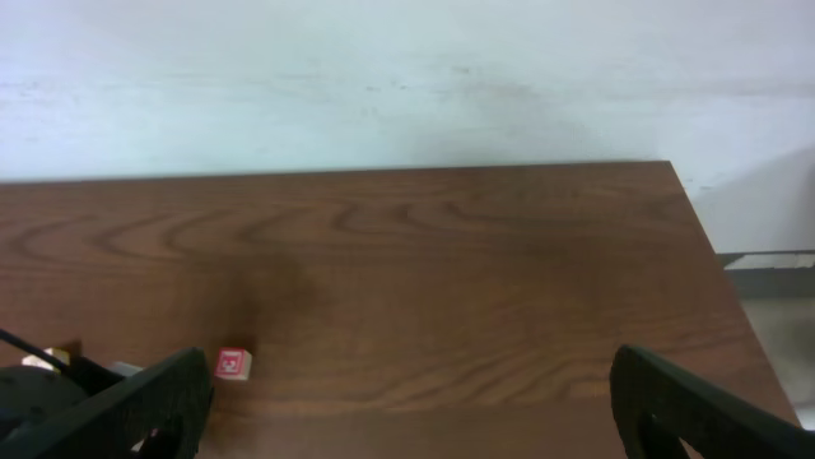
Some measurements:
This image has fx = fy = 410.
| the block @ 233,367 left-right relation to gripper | left |
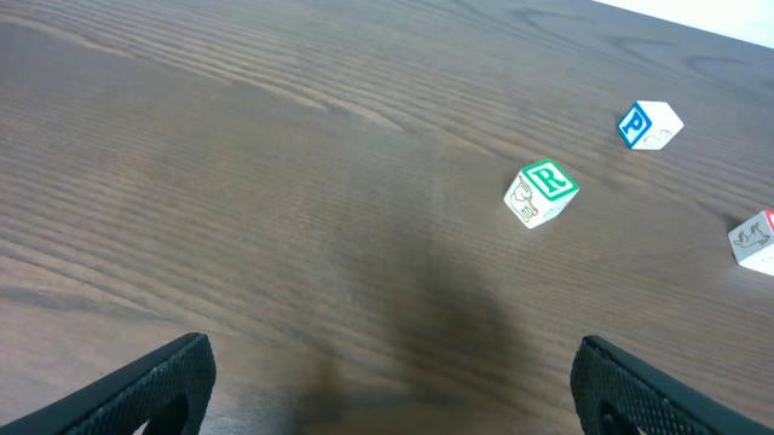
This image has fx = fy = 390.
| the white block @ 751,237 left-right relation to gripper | right |
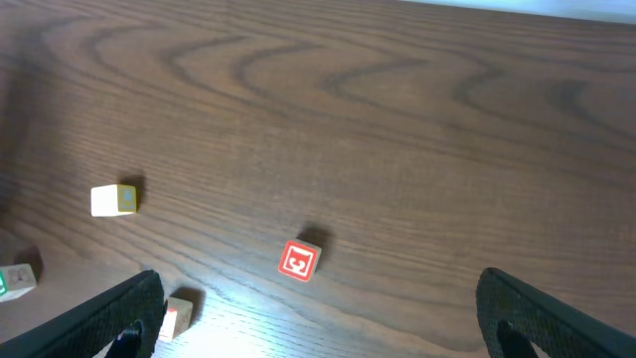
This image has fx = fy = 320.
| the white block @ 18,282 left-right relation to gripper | left |
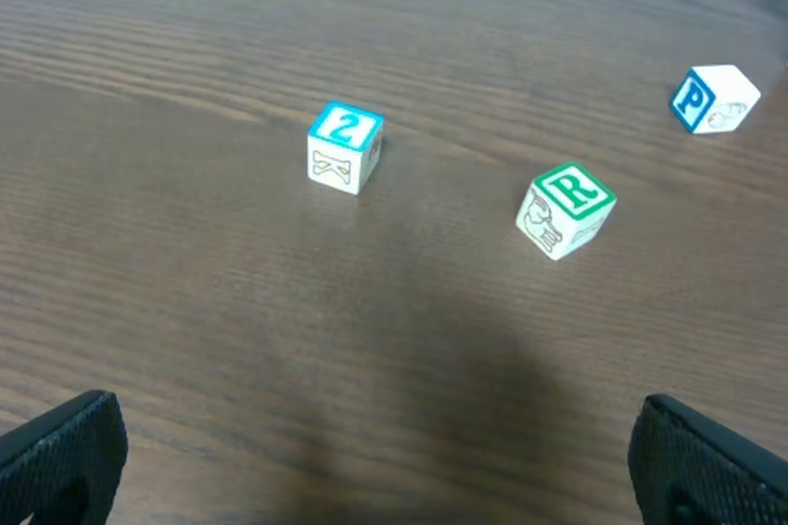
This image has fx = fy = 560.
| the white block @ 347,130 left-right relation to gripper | left |
